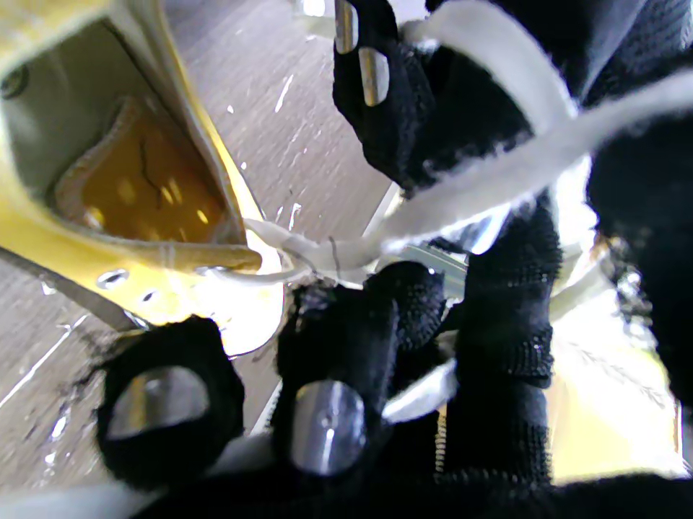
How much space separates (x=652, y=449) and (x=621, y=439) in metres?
0.05

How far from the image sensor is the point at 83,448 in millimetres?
206

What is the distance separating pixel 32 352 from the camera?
0.499 ft

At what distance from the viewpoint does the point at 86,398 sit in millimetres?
193

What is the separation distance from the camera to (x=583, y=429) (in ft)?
1.59

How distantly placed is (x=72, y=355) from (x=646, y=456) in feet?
2.05

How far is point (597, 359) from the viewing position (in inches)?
20.79

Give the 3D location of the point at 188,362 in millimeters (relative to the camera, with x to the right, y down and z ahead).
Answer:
(-26, 17, 65)

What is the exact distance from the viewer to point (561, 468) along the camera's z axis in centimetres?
47.4

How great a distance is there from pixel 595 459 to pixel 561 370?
108 millimetres

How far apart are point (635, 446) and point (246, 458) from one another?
1.986 ft

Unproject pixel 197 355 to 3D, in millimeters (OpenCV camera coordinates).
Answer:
(-26, 16, 67)

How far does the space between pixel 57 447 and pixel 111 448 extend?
0.581ft

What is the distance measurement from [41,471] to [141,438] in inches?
7.22

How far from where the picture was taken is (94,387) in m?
0.20

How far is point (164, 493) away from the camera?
59 millimetres

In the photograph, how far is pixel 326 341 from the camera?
68 millimetres

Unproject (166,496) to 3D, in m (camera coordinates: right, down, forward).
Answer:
(-0.028, 0.036, 0.059)
